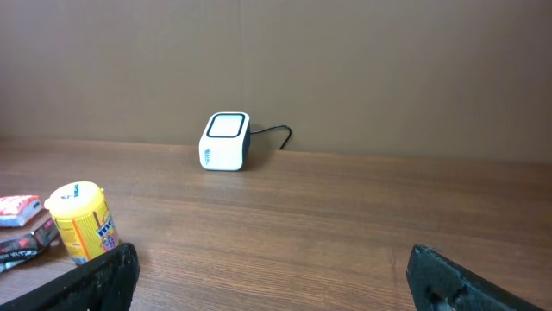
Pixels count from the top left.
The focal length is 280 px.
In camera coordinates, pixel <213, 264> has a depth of 0.344m.
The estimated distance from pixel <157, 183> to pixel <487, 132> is 0.671m.
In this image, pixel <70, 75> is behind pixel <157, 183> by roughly 0.173m.
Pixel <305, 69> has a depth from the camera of 0.589m.
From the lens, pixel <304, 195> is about 0.480m away.
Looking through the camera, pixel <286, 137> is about 0.664m away.
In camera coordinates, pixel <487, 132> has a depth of 0.568m.
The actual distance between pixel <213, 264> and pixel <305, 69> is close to 0.424m.
